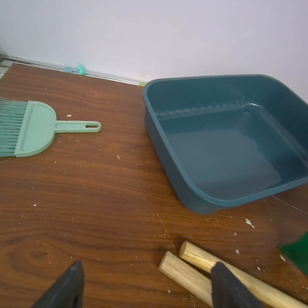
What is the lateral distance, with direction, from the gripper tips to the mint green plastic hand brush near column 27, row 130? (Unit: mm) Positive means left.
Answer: 201
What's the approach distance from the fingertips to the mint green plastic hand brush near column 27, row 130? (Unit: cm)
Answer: 22.8
